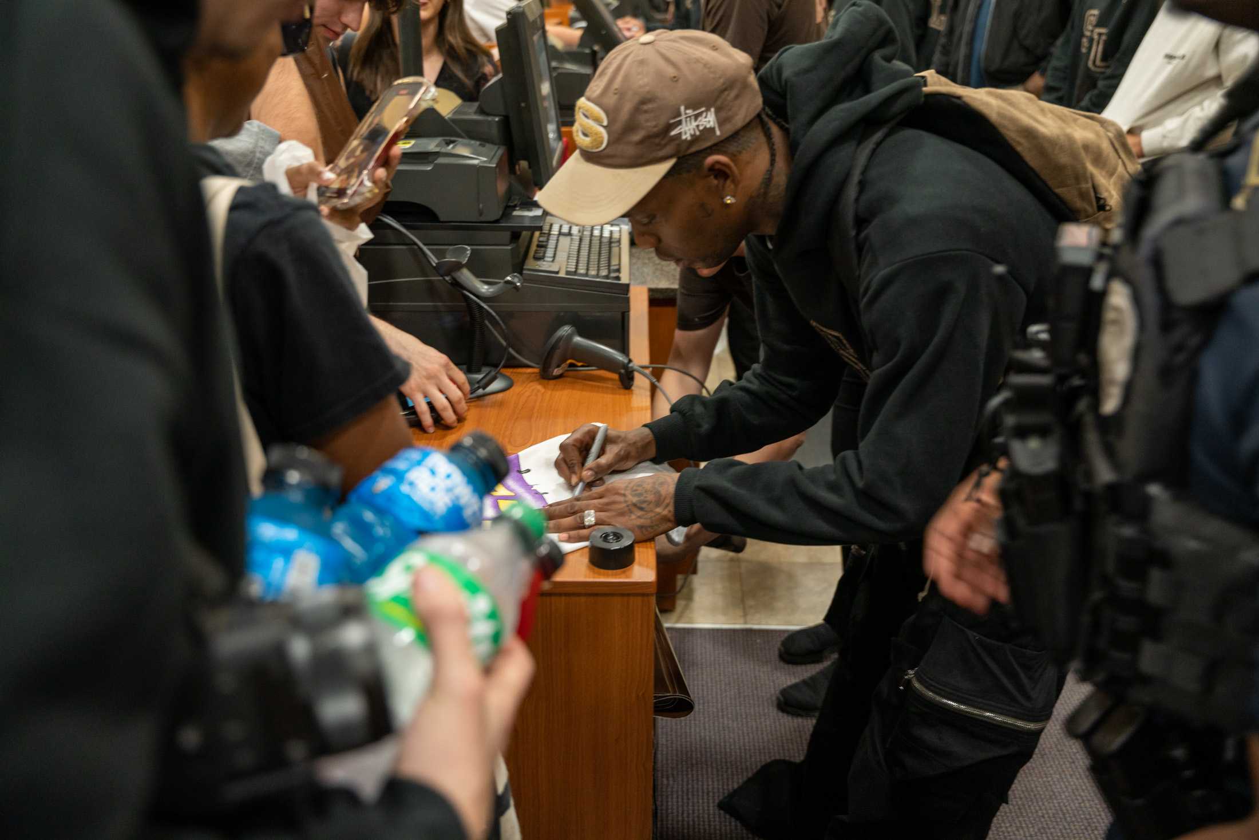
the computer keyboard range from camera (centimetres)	223
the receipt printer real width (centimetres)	13
